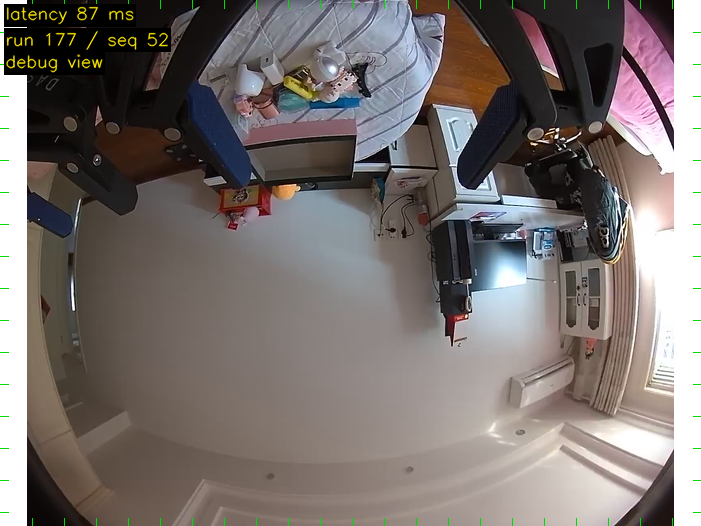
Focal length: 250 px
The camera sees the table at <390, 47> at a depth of 0.29 metres.
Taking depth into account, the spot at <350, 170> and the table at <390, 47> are 0.44 metres apart.
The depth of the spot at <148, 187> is 1.65 metres.
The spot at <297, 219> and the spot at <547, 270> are 2.25 metres apart.
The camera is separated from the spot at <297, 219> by 1.71 metres.
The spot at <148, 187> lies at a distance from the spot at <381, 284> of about 2.28 metres.
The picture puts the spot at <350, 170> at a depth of 0.72 metres.
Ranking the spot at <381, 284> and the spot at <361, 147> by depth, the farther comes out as the spot at <381, 284>.
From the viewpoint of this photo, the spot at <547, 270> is 1.84 metres away.
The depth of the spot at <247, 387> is 1.60 metres.
